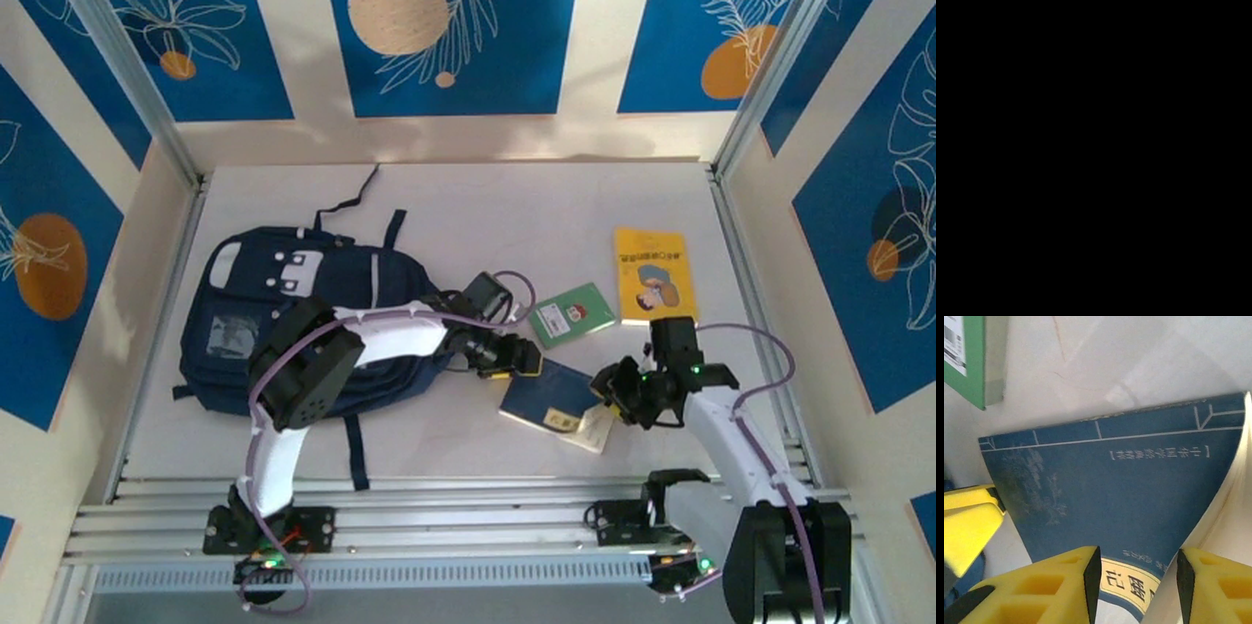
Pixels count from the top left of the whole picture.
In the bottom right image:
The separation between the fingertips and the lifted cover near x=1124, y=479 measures 4.7 centimeters.
